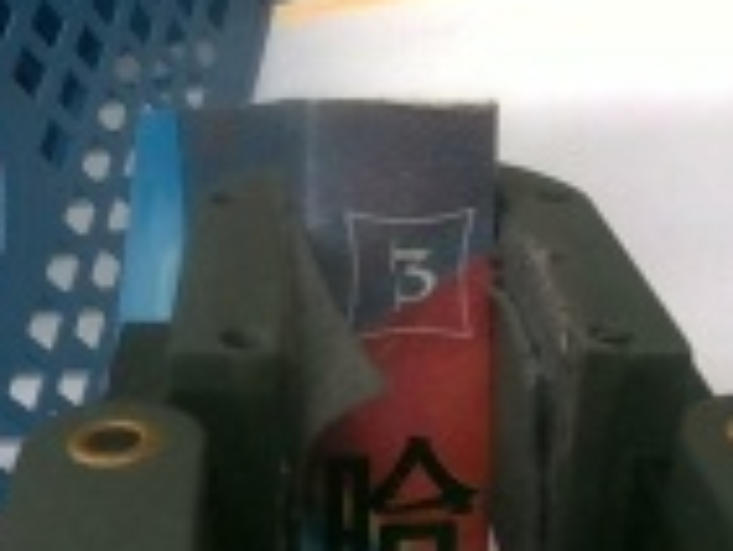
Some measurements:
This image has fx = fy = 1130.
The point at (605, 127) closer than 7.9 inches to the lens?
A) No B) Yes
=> A)
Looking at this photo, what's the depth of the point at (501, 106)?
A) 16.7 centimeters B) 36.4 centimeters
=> B)
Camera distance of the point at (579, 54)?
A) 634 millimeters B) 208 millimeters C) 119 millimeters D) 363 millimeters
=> D)
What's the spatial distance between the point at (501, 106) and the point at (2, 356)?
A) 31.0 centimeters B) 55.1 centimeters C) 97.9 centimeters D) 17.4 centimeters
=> D)
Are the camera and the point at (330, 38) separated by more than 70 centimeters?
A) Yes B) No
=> B)
